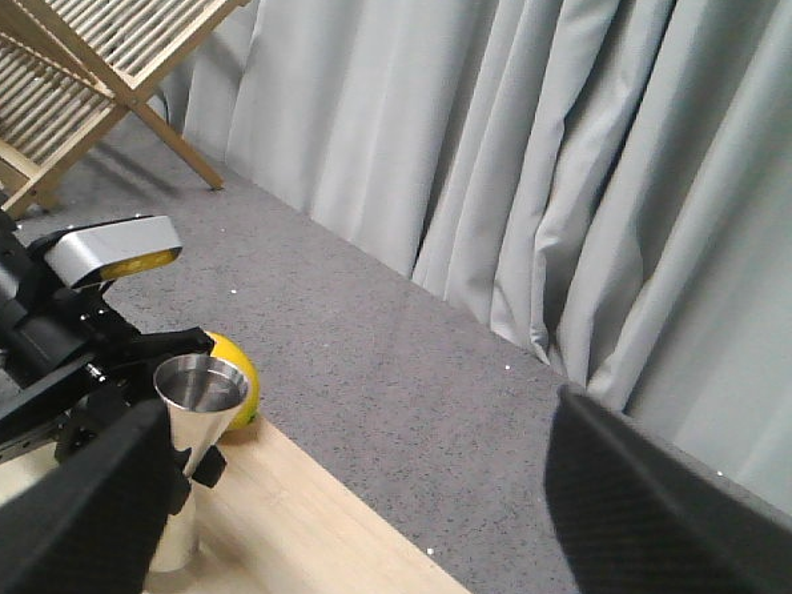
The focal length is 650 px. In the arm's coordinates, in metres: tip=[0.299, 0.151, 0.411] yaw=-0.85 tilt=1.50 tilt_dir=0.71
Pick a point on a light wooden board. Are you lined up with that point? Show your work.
Light wooden board: pixel (301, 538)
Going straight down, the gripper lands: below the image
Error right in the image ≈ 0.011 m
Error up in the image ≈ 0.218 m
Image right, in the arm's axes = (cos(yaw), sin(yaw)) = (cos(-0.85), sin(-0.85)) = (0.660, -0.751)
Image up, in the arm's axes = (-sin(yaw), cos(yaw)) = (0.751, 0.660)
Move = error right × image right + error up × image up = 0.011 × (0.660, -0.751) + 0.218 × (0.751, 0.660) = (0.171, 0.136) m
New position = tip + move = (0.299, 0.151) + (0.171, 0.136) = (0.470, 0.287) m
Length of the move = √(0.171² + 0.136²) = 0.218 m
Lined up (within 0.02 m)? 0.218 ≥ 0.02, so no
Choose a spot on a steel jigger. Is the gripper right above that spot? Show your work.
Steel jigger: pixel (193, 465)
Going straight down, the gripper lands: below the image
Error right in the image ≈ -0.056 m
Error up in the image ≈ 0.172 m
Image right, in the arm's axes = (cos(yaw), sin(yaw)) = (cos(-0.85), sin(-0.85)) = (0.660, -0.751)
Image up, in the arm's axes = (-sin(yaw), cos(yaw)) = (0.751, 0.660)
Move = error right × image right + error up × image up = -0.056 × (0.660, -0.751) + 0.172 × (0.751, 0.660) = (0.092, 0.156) m
New position = tip + move = (0.299, 0.151) + (0.092, 0.156) = (0.391, 0.307) m
Length of the move = √(0.092² + 0.156²) = 0.181 m
Lined up (within 0.02 m)? 0.181 ≥ 0.02, so no
